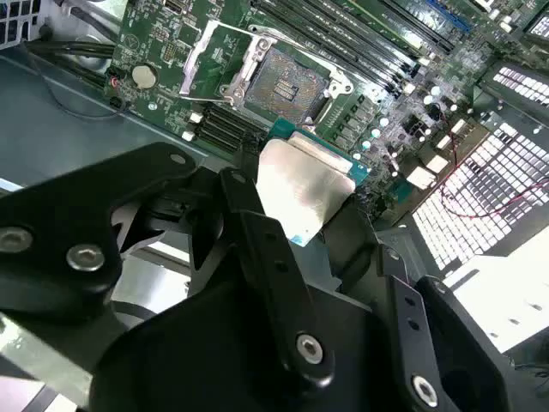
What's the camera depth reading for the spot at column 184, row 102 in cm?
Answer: 31
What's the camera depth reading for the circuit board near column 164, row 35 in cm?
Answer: 28
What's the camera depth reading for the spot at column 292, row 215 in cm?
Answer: 16
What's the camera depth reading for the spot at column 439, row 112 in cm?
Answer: 30
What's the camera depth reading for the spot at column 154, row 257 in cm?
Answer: 22
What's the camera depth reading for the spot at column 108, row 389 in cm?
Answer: 5
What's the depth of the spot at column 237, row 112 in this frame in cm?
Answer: 31
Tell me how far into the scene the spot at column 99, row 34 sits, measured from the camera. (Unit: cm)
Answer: 29
